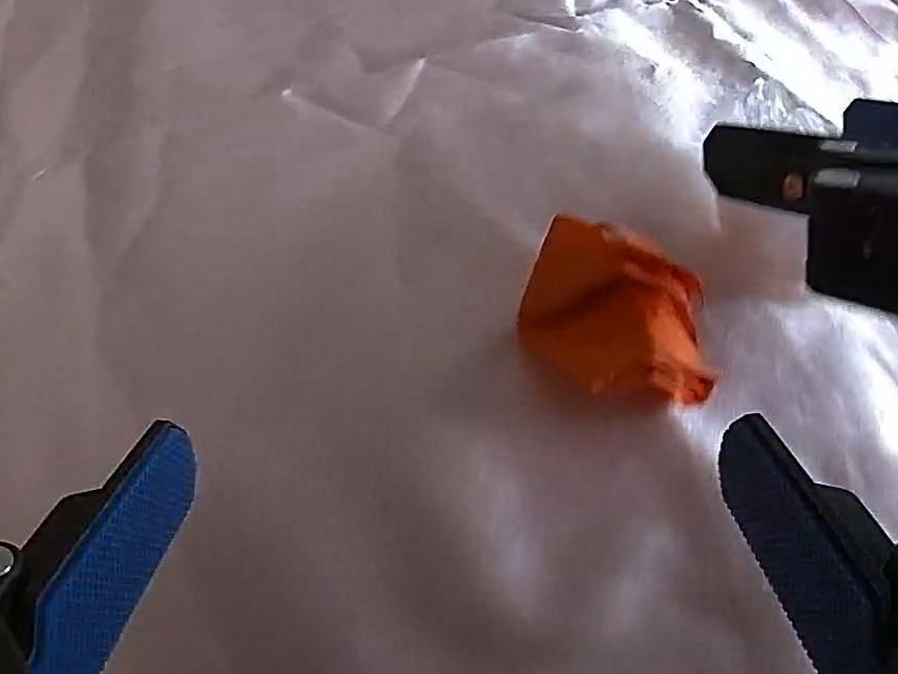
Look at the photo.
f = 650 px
> Looking at this photo, what's the depth of the pink satin cloth at column 457, row 653? Round it. Write numbers in words.
Eleven centimetres.
> Jaw opening for the orange wrapper at column 608, row 307? Round it. Write numbers in words.
Four centimetres.
> please estimate depth for the orange wrapper at column 608, row 307
Round it. Write numbers in words.
Thirteen centimetres.
